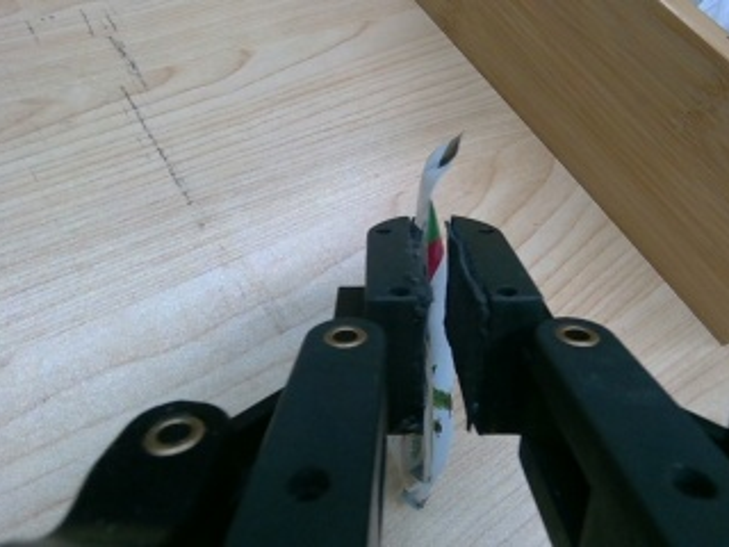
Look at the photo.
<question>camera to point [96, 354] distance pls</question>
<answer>0.146 meters.</answer>
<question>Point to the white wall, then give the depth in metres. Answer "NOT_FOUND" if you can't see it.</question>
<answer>NOT_FOUND</answer>
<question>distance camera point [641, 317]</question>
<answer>0.180 meters.</answer>
